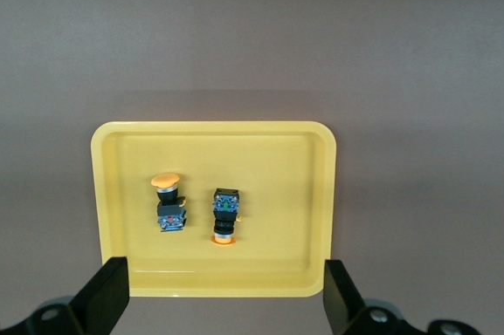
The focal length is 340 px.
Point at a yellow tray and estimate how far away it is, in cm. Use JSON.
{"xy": [279, 163], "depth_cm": 48.9}
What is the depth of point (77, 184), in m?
0.498
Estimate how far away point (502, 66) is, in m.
0.462
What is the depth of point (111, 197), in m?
0.480
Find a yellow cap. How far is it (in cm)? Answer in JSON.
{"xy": [163, 181], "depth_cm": 46.3}
